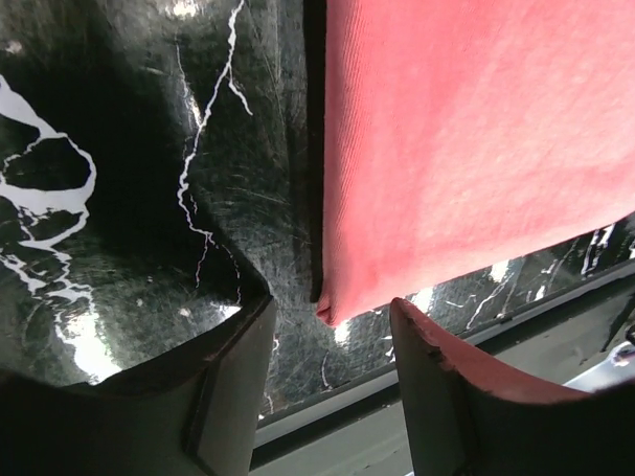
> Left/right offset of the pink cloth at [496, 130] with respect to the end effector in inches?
2.2 inches to the right, approximately.
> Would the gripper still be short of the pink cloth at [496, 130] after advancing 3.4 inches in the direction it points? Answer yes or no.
No.
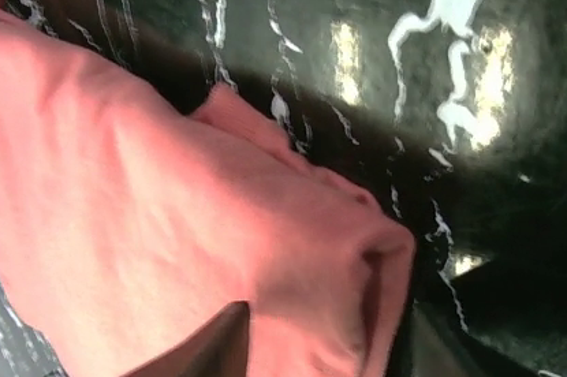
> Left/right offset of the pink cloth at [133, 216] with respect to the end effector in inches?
2.5 inches to the left, approximately.
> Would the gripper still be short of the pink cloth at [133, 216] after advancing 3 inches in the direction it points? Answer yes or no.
No.
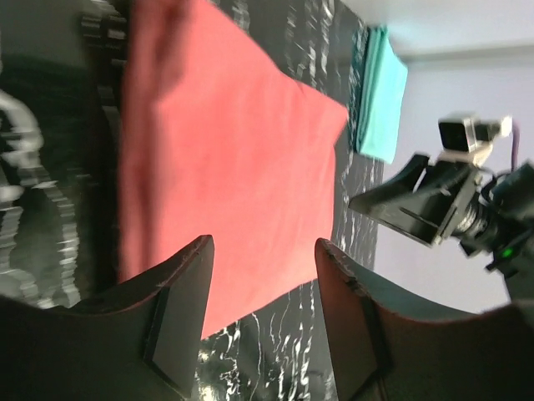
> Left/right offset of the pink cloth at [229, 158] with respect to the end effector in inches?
0.9 inches to the left, approximately.
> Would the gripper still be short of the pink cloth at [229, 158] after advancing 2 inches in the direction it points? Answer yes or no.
Yes.
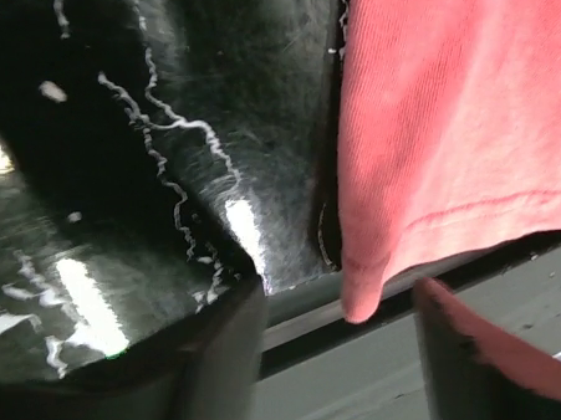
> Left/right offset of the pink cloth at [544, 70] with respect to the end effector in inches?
2.4 inches to the right, approximately.
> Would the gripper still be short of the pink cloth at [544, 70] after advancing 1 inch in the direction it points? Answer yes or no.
Yes.
